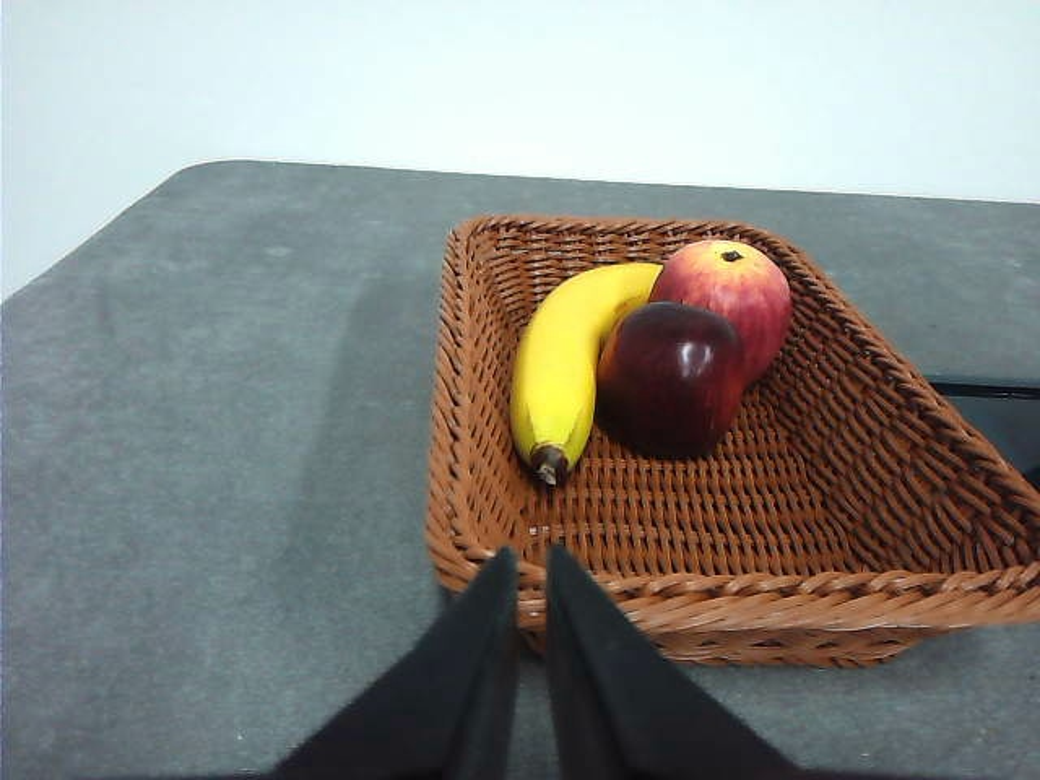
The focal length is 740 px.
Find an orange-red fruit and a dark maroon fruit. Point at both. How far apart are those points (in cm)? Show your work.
Orange-red fruit: pixel (732, 291), depth ≈ 34.1 cm
Dark maroon fruit: pixel (675, 379), depth ≈ 30.5 cm
Gap across the image ≈ 5.3 cm
Depth gap = 34.1 − 30.5 = 3.6 cm
Straight-line distance = √(gap across the image² + depth gap²) = √(5.3² + 3.6²) = 6.4 cm
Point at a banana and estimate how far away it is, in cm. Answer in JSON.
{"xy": [567, 366], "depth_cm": 32.1}
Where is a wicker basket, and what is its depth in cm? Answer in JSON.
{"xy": [910, 489], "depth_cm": 27.5}
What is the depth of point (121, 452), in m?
0.335
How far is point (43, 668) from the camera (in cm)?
23.9
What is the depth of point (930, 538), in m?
0.260
